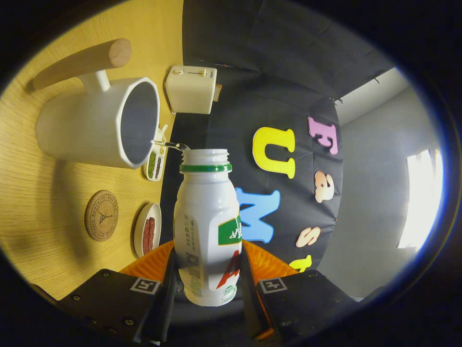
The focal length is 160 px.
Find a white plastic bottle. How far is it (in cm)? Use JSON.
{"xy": [206, 215], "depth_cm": 9.4}
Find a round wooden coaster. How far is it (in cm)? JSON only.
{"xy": [101, 210], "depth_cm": 19.5}
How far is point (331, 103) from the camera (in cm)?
74.1
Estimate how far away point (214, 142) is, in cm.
73.3
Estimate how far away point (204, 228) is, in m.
0.094
